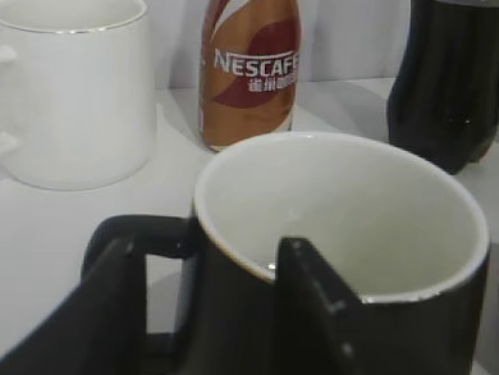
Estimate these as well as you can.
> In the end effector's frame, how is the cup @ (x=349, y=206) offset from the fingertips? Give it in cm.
4.8 cm to the right; 3.1 cm down; 8.4 cm forward
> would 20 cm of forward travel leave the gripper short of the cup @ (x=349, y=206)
No
